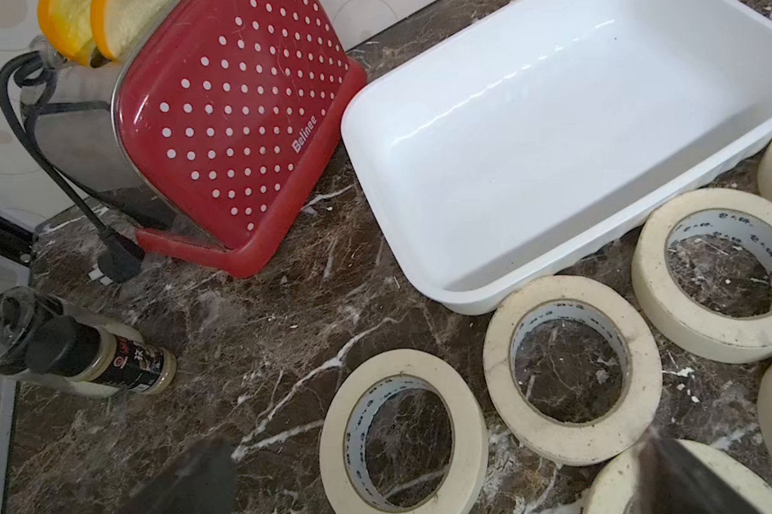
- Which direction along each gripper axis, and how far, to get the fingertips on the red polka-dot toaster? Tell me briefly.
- Estimate: 16.5 centimetres left, 1.9 centimetres up and 30.6 centimetres forward.
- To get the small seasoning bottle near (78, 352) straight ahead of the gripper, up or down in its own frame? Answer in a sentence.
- In the end effector's frame, the vertical direction toward the small seasoning bottle near (78, 352) is down.
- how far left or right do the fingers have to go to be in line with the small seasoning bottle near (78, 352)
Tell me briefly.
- Something like 26.9 centimetres left.
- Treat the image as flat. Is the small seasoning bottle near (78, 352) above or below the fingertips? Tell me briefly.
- The small seasoning bottle near (78, 352) appears above the fingertips in the image.
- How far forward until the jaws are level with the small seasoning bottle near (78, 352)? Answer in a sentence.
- I'd say 18.1 centimetres.
